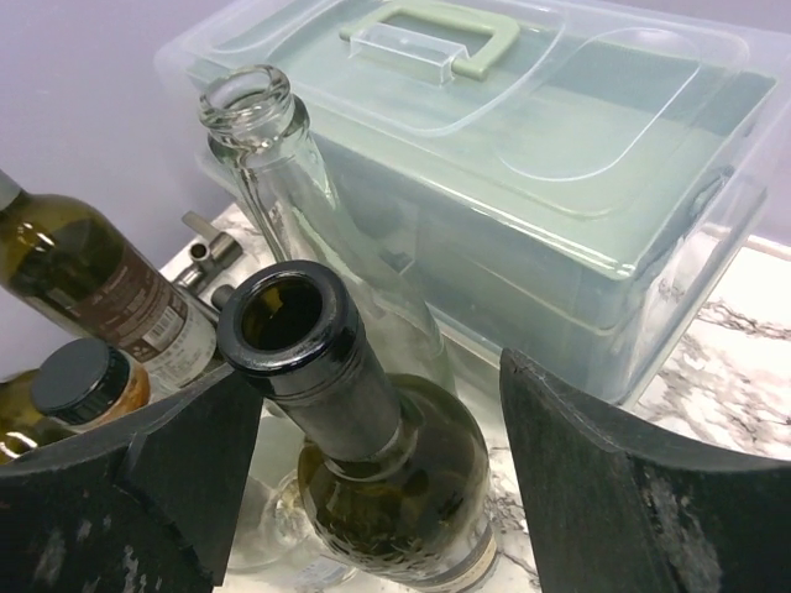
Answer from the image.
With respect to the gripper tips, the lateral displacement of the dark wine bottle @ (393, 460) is 0.4 cm right.
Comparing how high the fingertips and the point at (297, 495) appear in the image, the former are higher.
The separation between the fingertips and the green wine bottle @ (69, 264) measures 25.1 cm.
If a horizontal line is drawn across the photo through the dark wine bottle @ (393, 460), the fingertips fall above it.
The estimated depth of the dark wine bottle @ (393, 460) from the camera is 14.7 cm.
